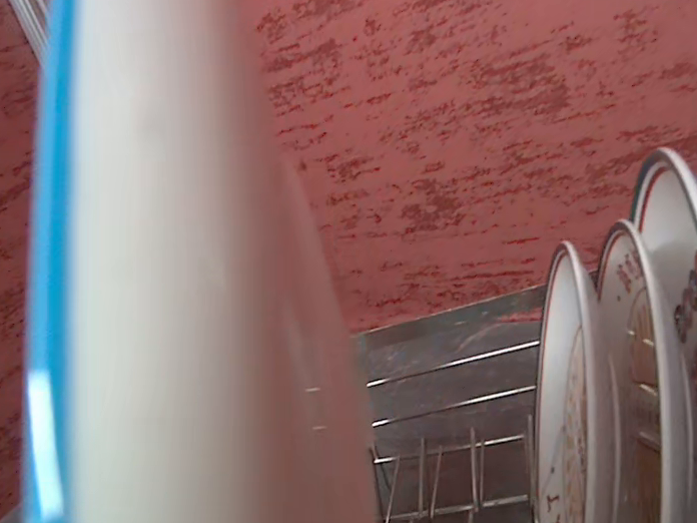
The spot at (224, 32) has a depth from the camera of 0.074 metres.
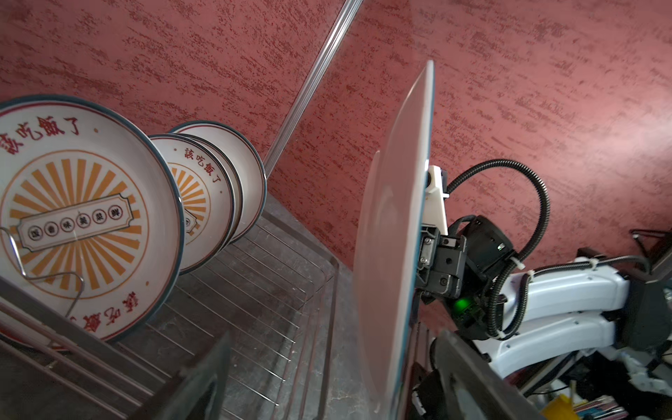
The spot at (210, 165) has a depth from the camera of 0.336 metres.
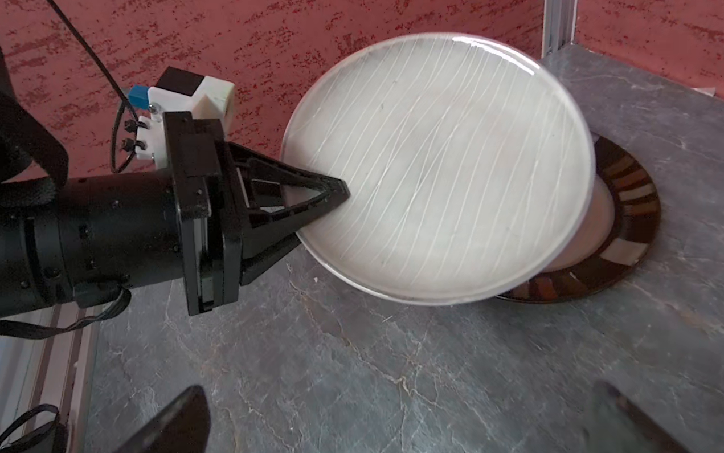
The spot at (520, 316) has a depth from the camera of 0.308 metres.
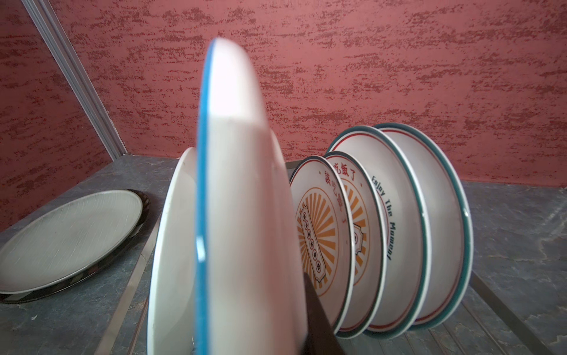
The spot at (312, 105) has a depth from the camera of 0.453 metres.
